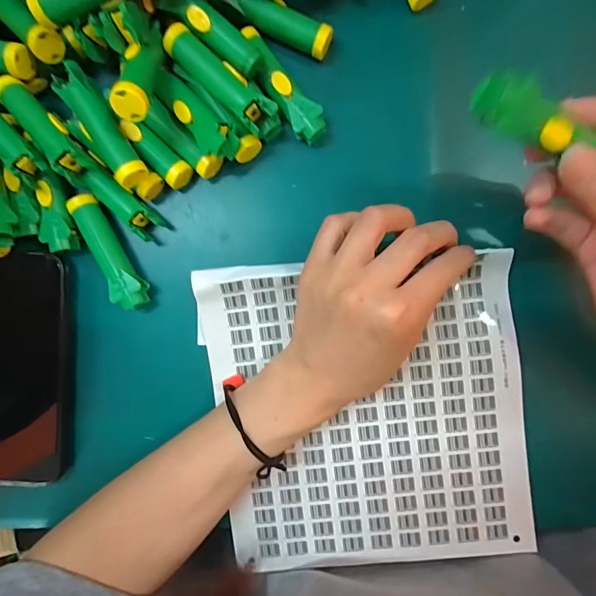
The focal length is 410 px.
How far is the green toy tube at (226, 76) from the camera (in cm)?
25.3
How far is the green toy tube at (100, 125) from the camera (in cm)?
25.9
